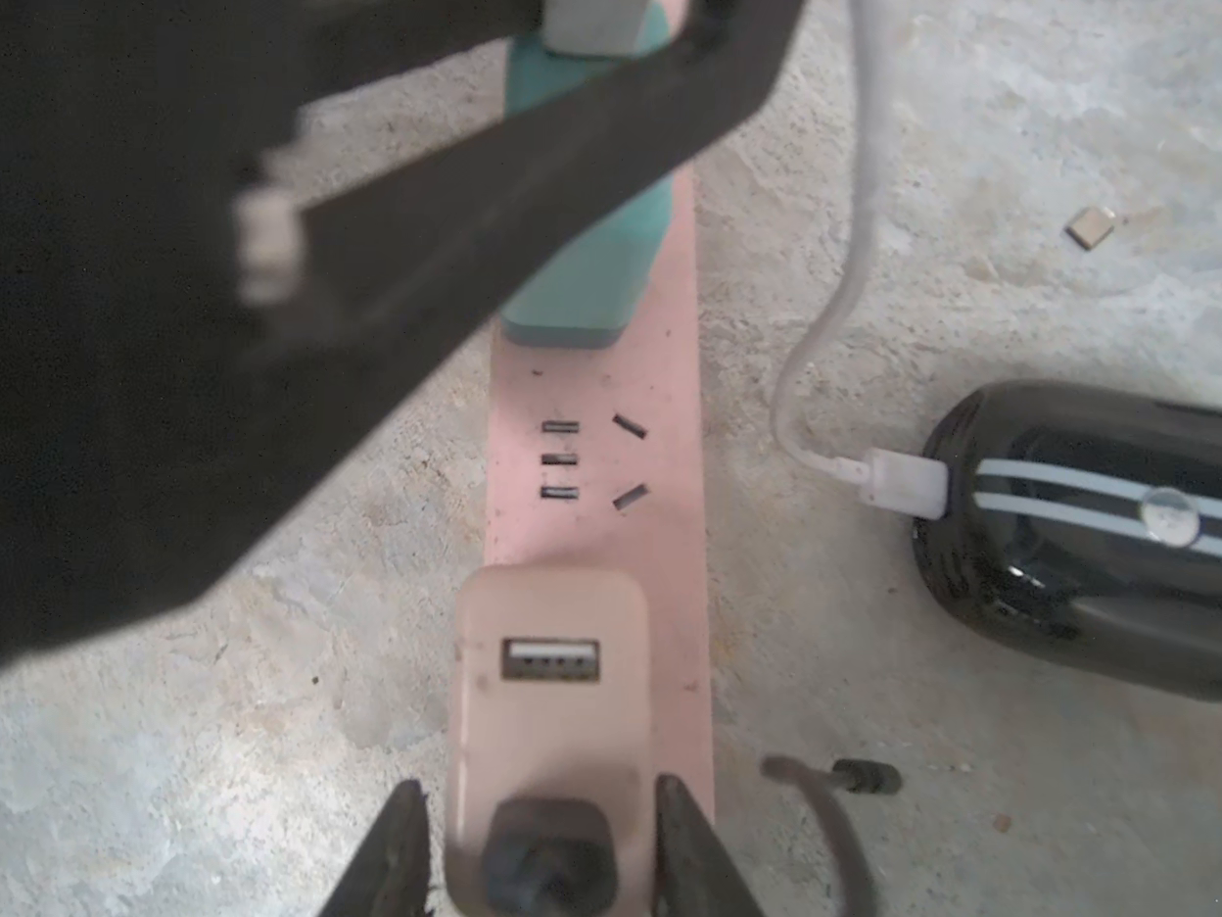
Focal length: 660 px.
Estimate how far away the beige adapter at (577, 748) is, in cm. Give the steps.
Physical span ≈ 2.5 cm
Edge pixels: (450, 744), (652, 751)
Span in the image = sqrt((652 - 450)^2 + (751 - 744)^2) = 202 px
Distance = focal length * physical span / span in the image = 660 * 2.5 / 202 = 8.2 cm
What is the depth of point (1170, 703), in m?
0.148
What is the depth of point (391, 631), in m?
0.155
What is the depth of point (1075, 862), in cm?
14.1
